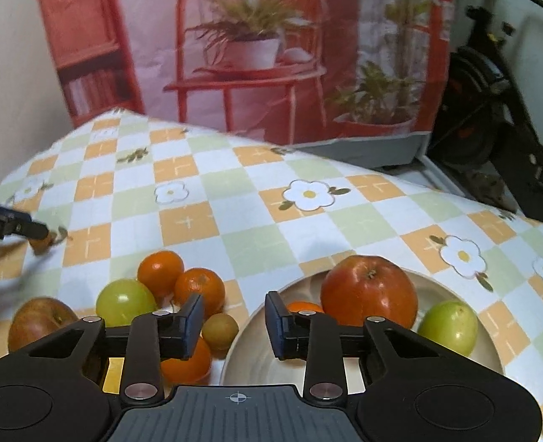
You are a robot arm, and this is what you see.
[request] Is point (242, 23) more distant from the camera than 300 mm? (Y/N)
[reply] Y
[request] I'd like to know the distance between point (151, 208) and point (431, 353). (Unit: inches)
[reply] 12 in
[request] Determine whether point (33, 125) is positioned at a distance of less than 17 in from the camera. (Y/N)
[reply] N
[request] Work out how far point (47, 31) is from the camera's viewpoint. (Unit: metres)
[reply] 0.52 m
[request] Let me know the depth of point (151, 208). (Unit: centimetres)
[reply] 33 cm
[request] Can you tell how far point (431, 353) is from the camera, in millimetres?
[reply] 70 mm
